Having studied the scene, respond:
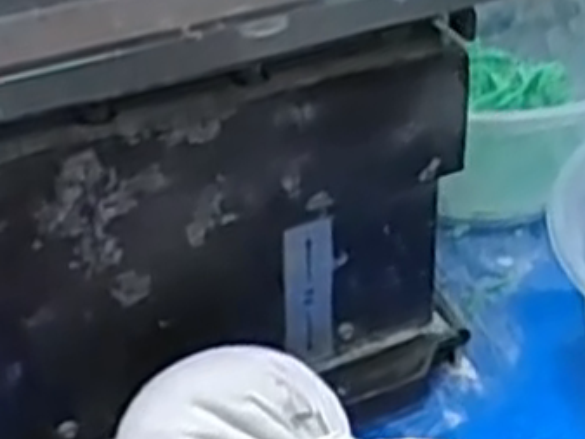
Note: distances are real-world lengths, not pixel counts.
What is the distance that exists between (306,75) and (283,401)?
82 millimetres

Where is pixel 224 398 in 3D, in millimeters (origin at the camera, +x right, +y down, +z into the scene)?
(-17, 44, 298)

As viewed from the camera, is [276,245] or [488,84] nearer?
[276,245]

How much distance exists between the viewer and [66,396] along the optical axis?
328mm

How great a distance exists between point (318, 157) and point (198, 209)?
0.034 metres

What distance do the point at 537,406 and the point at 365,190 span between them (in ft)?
0.298

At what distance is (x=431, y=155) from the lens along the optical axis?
33.5cm

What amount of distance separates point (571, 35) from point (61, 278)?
0.265 m

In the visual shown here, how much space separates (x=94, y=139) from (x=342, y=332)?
0.108 meters

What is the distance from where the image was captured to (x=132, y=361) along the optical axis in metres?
0.330

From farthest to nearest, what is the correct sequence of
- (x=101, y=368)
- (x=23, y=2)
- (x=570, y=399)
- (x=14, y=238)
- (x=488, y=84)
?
(x=488, y=84) → (x=570, y=399) → (x=101, y=368) → (x=14, y=238) → (x=23, y=2)

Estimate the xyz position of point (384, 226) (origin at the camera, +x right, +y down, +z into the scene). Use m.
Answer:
(0.026, 0.002, 0.346)

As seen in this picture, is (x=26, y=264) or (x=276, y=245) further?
(x=276, y=245)

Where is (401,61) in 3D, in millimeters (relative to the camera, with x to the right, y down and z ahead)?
(28, -41, 317)

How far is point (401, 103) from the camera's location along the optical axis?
1.051ft

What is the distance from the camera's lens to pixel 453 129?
1.091 feet

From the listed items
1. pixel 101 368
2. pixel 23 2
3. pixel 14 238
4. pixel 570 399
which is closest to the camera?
pixel 23 2

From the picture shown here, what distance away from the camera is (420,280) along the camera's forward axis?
0.363 metres

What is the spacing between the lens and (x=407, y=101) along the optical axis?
0.321 meters

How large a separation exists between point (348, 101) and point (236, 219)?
4.2 cm

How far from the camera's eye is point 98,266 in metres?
0.304

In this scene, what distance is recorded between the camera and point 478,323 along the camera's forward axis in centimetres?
39.8
